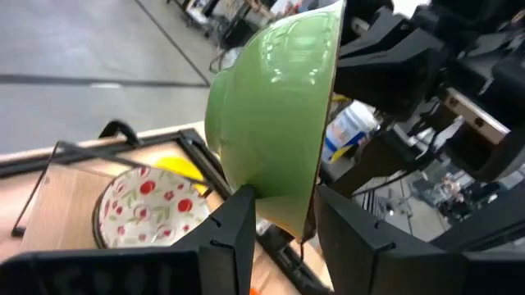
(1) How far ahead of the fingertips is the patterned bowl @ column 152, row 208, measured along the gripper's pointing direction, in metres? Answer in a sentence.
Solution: The approach-axis offset between the TCP and the patterned bowl @ column 152, row 208 is 0.151 metres.
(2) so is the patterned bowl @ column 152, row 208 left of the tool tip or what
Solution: yep
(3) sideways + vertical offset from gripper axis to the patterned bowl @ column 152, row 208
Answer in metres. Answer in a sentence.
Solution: To center the patterned bowl @ column 152, row 208 on the tool axis, the gripper moves 0.133 metres to the left and 0.102 metres down.
